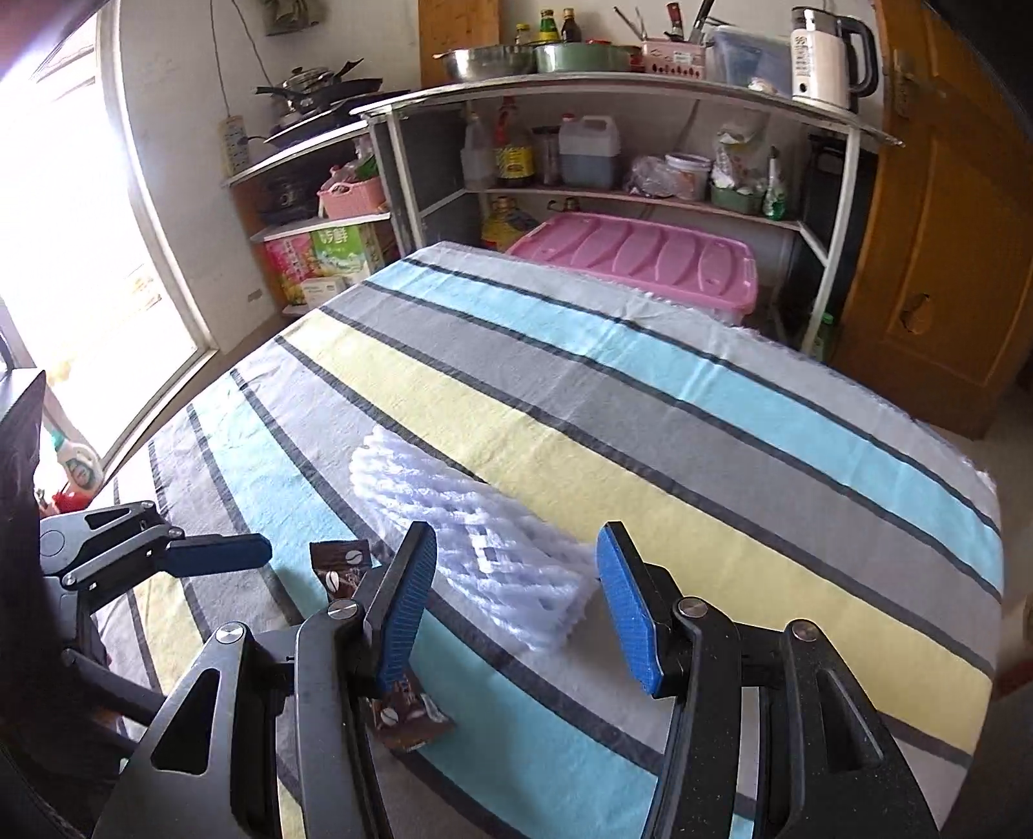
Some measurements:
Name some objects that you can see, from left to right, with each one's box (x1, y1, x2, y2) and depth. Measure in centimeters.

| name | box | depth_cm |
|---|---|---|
| black frying pan | [265, 89, 409, 149] | 70.4 |
| brown coffee packet | [310, 540, 455, 752] | 10.2 |
| pink plastic basket | [318, 176, 386, 219] | 84.8 |
| clear plastic container | [461, 113, 498, 190] | 95.1 |
| cooking oil bottle | [482, 196, 538, 252] | 111.5 |
| cooking oil bottle | [495, 97, 535, 188] | 90.0 |
| pink plastic storage box | [508, 212, 757, 324] | 67.8 |
| clear plastic container | [532, 125, 561, 186] | 88.2 |
| clear plastic container | [559, 115, 620, 190] | 83.3 |
| white plastic jug | [559, 116, 620, 158] | 80.5 |
| white bucket | [665, 154, 713, 201] | 78.5 |

